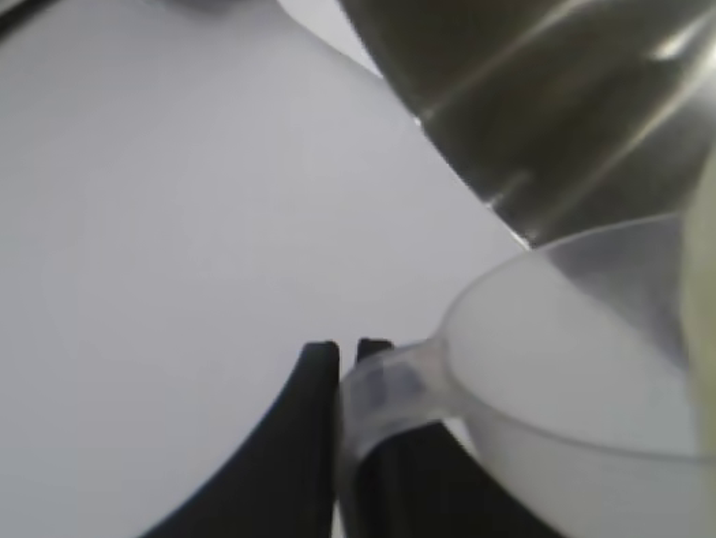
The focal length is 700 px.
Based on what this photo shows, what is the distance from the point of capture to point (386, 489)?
7.9 centimetres

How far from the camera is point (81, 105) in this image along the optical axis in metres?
0.738

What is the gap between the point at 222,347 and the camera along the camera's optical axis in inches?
20.27

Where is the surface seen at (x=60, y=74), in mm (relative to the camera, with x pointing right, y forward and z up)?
(-336, 784, 220)

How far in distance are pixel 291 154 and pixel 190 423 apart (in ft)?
0.778

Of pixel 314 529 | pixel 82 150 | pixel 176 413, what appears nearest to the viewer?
pixel 314 529

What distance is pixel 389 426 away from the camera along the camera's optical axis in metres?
0.093

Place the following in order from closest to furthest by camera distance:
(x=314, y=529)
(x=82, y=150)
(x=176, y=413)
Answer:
(x=314, y=529) → (x=176, y=413) → (x=82, y=150)

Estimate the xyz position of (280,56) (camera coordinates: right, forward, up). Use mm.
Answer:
(-75, 669, 205)

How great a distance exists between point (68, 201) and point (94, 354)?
18.3cm

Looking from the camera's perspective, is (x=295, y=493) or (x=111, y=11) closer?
(x=295, y=493)

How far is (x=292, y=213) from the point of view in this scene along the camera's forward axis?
561 millimetres

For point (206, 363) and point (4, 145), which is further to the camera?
point (4, 145)

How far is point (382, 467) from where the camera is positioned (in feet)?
0.276

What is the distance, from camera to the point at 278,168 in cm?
59.2

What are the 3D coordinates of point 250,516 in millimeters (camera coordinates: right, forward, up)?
(-11, 72, -25)

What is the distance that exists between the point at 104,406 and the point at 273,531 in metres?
0.492

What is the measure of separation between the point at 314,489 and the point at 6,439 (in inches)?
21.08

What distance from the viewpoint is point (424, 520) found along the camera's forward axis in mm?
72

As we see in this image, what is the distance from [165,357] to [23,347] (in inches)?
5.56

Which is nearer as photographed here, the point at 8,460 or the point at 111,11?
the point at 8,460

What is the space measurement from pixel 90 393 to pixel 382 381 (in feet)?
1.572

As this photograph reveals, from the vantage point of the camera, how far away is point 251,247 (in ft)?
1.824
